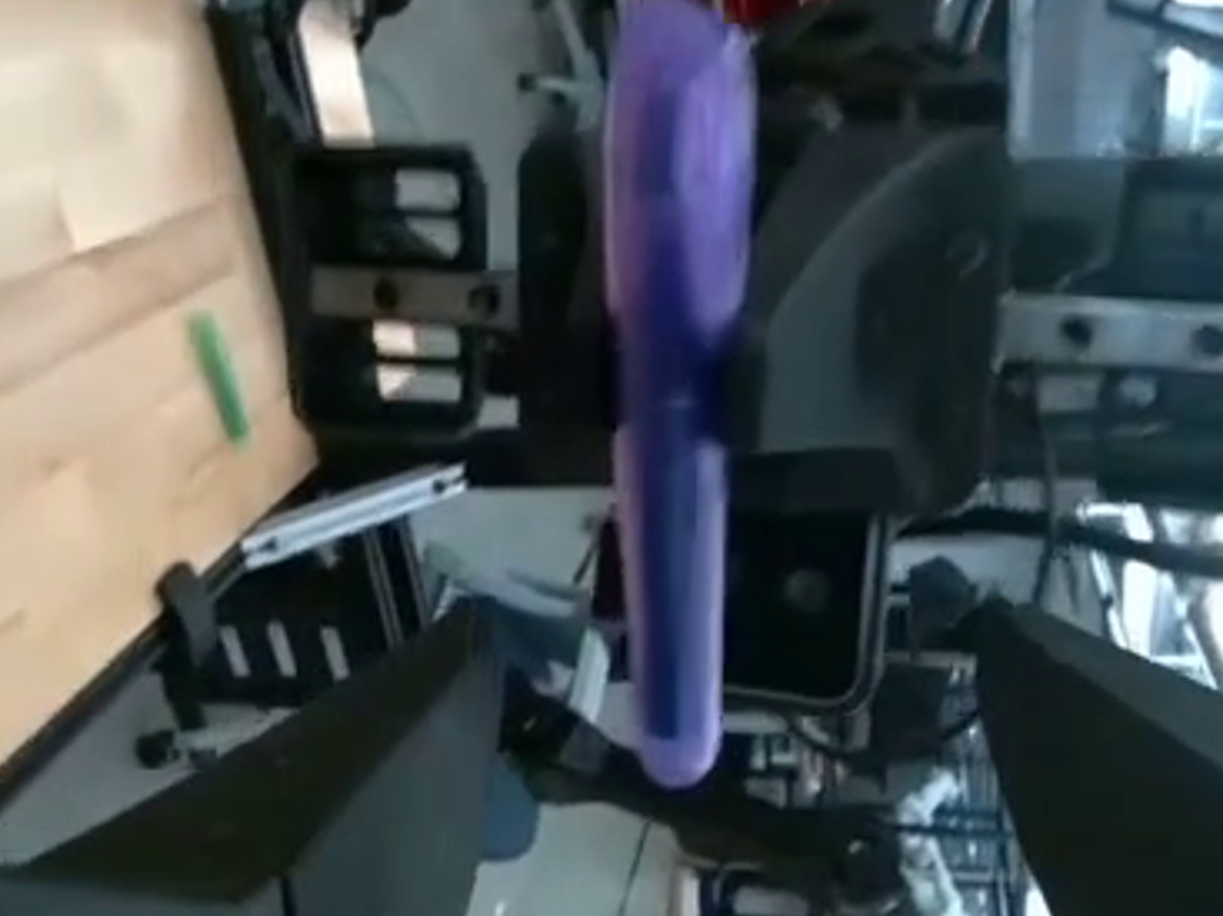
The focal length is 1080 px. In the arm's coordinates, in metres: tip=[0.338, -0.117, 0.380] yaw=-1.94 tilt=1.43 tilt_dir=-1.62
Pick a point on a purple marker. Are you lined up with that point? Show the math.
Purple marker: at (684, 78)
Where the gripper would land if it went straight down: left of the image
Gap right in the image ≈ -0.013 m, ignoring height (the point only appears right of the landing spot because of the viewpoint)
Gap up in the image ≈ 0.055 m
Image right, in the arm's axes = (cos(yaw), sin(yaw)) = (cos(-1.94), sin(-1.94)) = (-0.361, -0.933)
Image up, in the arm's axes = (-sin(yaw), cos(yaw)) = (0.933, -0.361)
Move = gap right × image right + gap up × image up = -0.013 × (-0.361, -0.933) + 0.055 × (0.933, -0.361) = (0.056, -0.008) m
New position = tip + move = (0.338, -0.117) + (0.056, -0.008) = (0.394, -0.125) m
Length of the move = √(0.056² + (-0.008)²) = 0.057 m
Lined up (within 0.02 m)? 0.057 ≥ 0.02, so no
